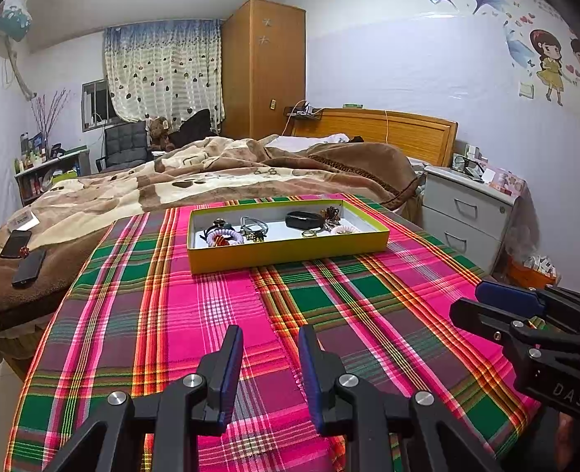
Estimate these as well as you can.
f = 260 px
For this image, determine the depth of the spot at pixel (93, 258). Report lengths in centimetres. 31
whats closer to the camera the spot at pixel (250, 238) or the spot at pixel (396, 358) spot at pixel (396, 358)
What's the distance to the spot at pixel (62, 342) from the camera position? Report lengths in centimetres. 16
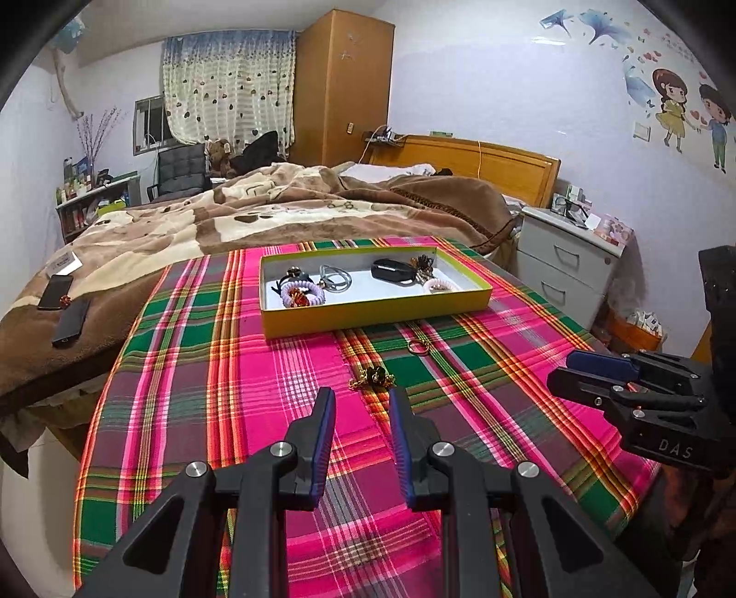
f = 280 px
For this image, determine the depth of the spot at pixel (299, 248). Report lengths in centimetres. 49
whats closer to the camera the spot at pixel (220, 342) or the spot at pixel (315, 191) spot at pixel (220, 342)
What's the distance to the spot at pixel (509, 432) from the camera position? Report lengths in centimetres. 20
